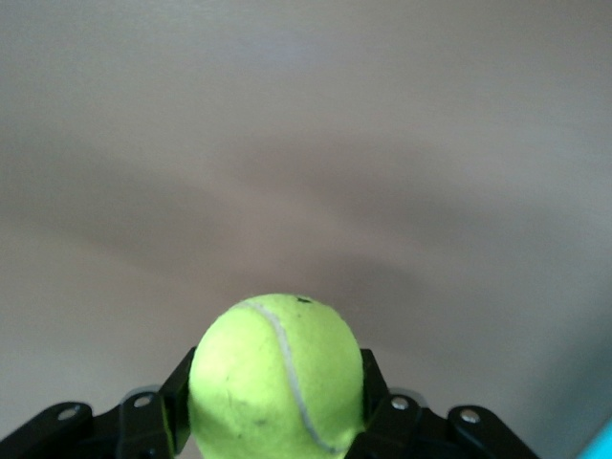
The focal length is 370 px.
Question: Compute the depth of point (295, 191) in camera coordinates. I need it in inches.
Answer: ~8.9 inches

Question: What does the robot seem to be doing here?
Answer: Holding a tennis ball

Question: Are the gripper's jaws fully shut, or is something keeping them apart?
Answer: Held apart by a ball

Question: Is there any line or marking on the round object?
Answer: Yes, a curved pale seam runs down its fuzzy surface.

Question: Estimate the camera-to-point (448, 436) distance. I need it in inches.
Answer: ~4.1 inches

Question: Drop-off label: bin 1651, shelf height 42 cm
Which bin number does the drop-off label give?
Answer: The label gives bin 1651.

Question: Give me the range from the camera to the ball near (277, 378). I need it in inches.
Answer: ~4.4 inches

